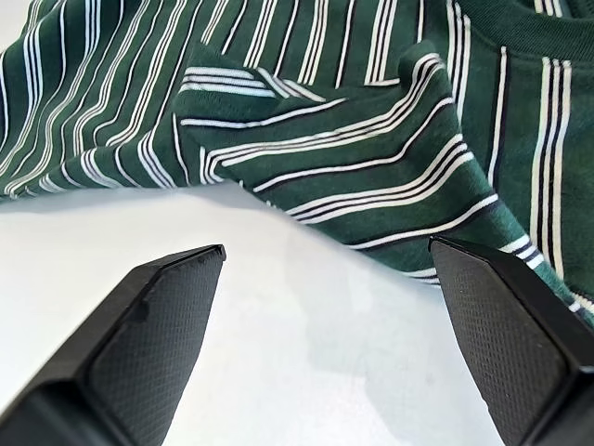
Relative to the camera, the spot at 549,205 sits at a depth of 11.5 centimeters.
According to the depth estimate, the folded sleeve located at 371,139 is 13.6 centimeters from the camera.
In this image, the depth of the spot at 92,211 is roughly 20.7 centimeters.
